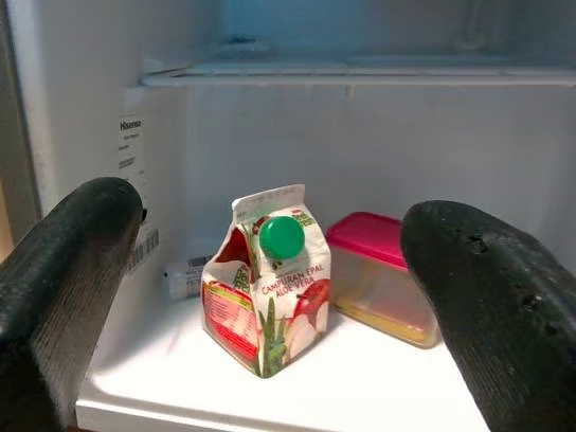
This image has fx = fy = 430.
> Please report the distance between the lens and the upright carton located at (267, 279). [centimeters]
27.7 centimeters
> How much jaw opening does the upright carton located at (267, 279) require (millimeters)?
90 millimeters
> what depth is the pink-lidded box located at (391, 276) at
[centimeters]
29.8 centimeters
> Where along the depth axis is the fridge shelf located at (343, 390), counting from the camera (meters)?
0.270 meters
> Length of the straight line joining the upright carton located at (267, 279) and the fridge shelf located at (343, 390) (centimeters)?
8.5 centimeters
